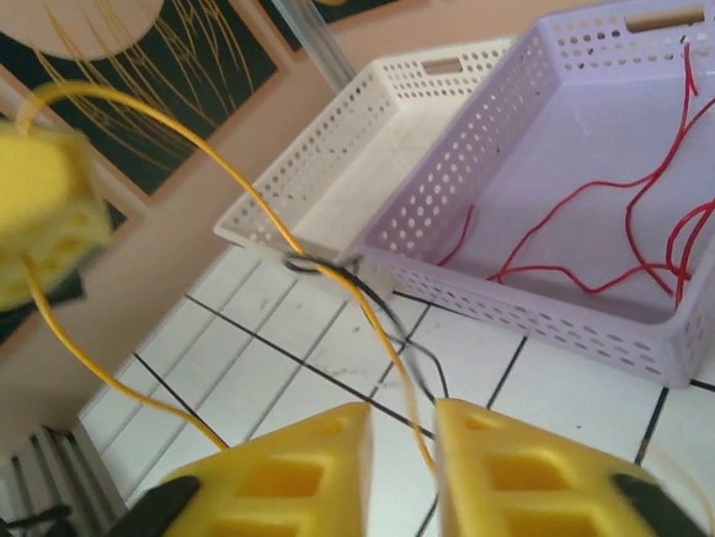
how far is the lilac basket at pixel 468,186 in front of gripper along the direction its pointing

Roughly 389 millimeters.

What's the lateral misalignment of the lilac basket at pixel 468,186 relative to the jaws?

Should be 70 millimeters to the right.

